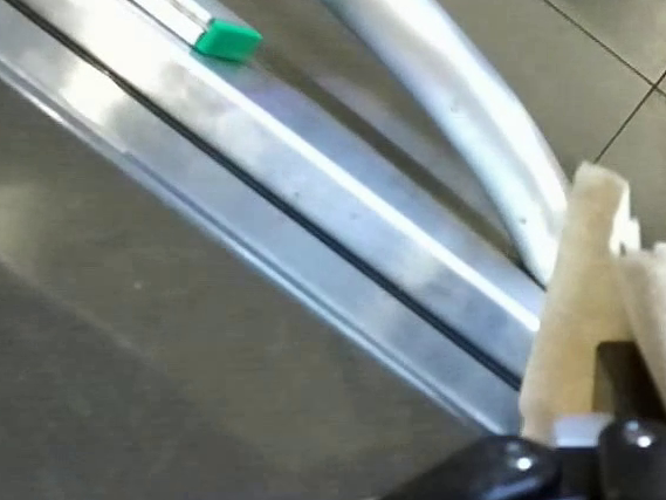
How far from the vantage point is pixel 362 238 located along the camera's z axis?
21.4 cm

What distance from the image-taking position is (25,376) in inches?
7.60

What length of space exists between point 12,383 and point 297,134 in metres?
0.09

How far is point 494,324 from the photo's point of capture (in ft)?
0.68

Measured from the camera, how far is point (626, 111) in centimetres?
98.0

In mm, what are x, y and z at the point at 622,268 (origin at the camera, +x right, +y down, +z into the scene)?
(52, 3, 151)

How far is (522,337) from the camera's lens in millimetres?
206

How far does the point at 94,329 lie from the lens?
187 mm

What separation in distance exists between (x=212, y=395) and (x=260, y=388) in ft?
0.03

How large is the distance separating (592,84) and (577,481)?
935 mm

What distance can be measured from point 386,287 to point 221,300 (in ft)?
0.15

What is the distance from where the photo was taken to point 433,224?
0.22 meters

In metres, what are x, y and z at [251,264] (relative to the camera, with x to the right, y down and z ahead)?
(-0.016, 0.003, 0.175)

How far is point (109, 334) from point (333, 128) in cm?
8.8

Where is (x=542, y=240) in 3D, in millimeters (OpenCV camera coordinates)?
(61, -3, 244)

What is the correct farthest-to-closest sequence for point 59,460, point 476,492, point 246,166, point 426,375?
point 246,166, point 59,460, point 426,375, point 476,492

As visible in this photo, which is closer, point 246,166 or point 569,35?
point 246,166

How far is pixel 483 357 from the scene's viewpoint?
0.21 metres

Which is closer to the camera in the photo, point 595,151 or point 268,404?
point 268,404

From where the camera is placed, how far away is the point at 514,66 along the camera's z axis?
3.291 ft

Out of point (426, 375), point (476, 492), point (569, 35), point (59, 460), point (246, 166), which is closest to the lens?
point (476, 492)

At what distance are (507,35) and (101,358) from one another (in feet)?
2.93

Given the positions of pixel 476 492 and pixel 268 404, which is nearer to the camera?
pixel 476 492
